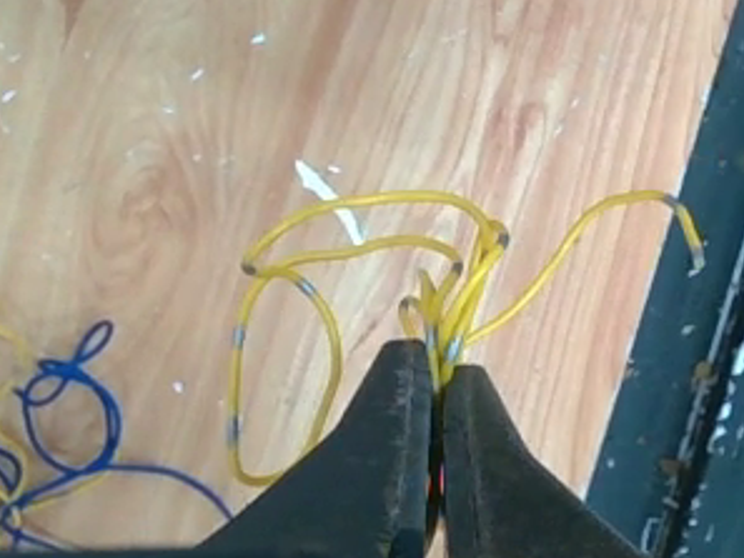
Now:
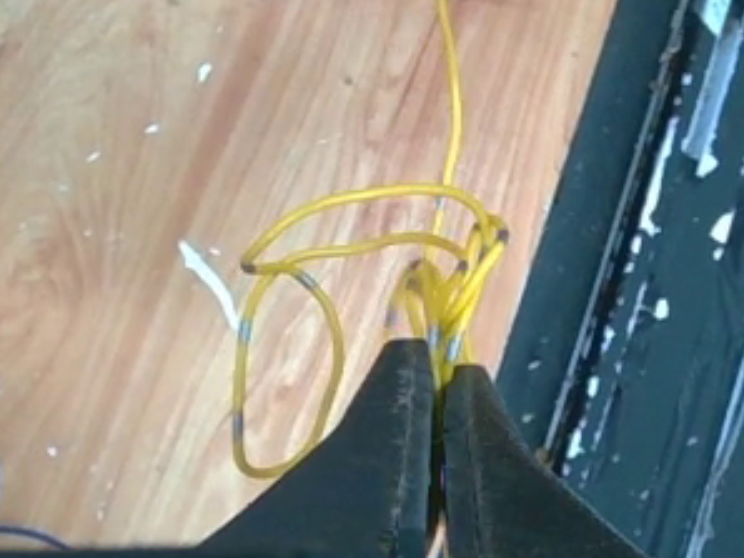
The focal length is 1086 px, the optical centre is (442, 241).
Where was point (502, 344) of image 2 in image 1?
[655, 252]
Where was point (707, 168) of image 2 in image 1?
out of view
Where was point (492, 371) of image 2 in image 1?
[645, 284]
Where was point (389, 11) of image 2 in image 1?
out of view
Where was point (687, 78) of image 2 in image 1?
out of view
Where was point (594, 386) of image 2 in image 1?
out of view
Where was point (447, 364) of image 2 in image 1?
on the gripper
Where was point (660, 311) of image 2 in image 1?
out of view
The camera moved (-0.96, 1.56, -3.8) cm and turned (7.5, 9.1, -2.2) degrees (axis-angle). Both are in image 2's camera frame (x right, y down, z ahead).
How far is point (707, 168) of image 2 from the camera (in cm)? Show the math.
Match in image 1: out of view, so can't triangulate
Estimated depth ≈ 43.9 cm
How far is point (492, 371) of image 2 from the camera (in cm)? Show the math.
Match in image 1: (645, 284)
Lens distortion: small
Corrected for the turn = (645, 284) rotated by (-7.5, -9.1, 2.2) degrees = (467, 431)
Shift in y = 431 - 371 = 60 px
Pixels from centre = 431 - 241 = 190 px
Depth = (focal length × move down - pixels from centre × move ahead) / shift = (1086 × 1.56 - 190 × (-3.8)) / 60 = (1694.16 - (-722)) / 60 = 2416.16 / 60 = 40.3 cm
